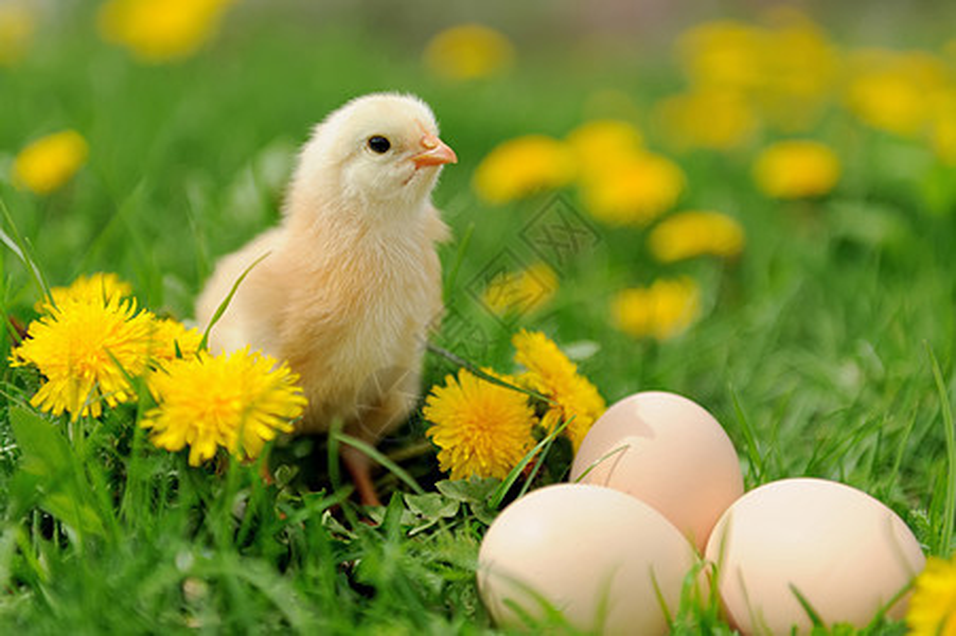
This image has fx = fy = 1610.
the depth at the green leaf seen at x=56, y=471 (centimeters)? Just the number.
40.7
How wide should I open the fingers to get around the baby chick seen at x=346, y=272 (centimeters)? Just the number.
5.8
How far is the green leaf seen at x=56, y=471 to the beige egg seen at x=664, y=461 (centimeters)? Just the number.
15.7
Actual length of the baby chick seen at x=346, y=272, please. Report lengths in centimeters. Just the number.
10.6
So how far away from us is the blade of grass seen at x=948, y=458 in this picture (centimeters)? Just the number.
44.9
